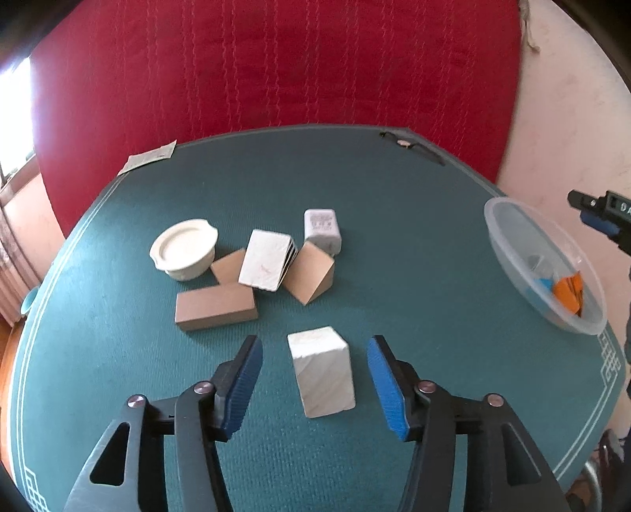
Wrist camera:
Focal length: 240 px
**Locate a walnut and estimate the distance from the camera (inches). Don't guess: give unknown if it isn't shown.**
unknown

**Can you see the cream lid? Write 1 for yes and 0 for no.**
1

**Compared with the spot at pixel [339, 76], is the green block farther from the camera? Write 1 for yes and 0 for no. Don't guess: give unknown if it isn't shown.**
unknown

